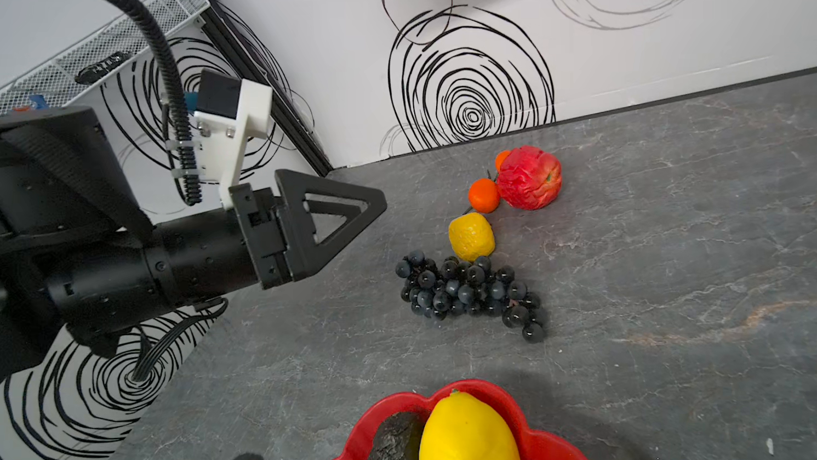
**If you crop this photo a little at a time from the top edge, which of the red apple seen at (529, 174) or the lemon seen at (467, 453) gets cut off first?**
the red apple

**If the camera's far clipping plane were pulled steadily inward, which of the red apple seen at (529, 174) or the lemon seen at (467, 453) would get clipped first?**
the red apple

**If this were one lens of a stereo pair, which would show the smaller disparity between left and right images: the lemon seen at (467, 453) or the red apple seen at (529, 174)?**
the red apple

